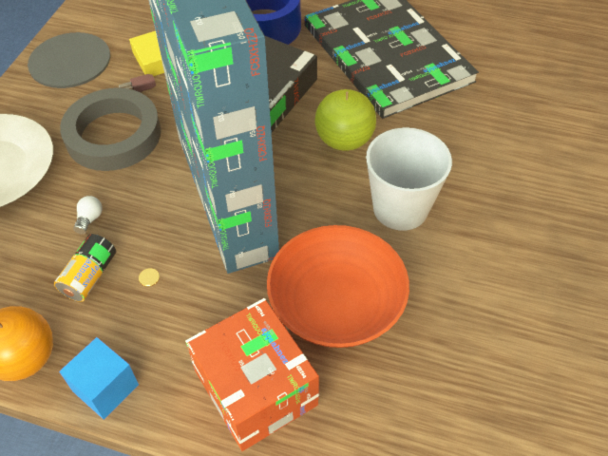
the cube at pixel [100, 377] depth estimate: 59.9 cm.
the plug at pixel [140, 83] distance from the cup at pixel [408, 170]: 35.3 cm.
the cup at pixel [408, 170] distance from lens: 75.3 cm.
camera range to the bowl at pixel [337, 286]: 69.6 cm.
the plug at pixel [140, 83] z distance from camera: 86.2 cm.
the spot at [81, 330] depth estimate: 67.4 cm.
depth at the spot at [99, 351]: 61.4 cm.
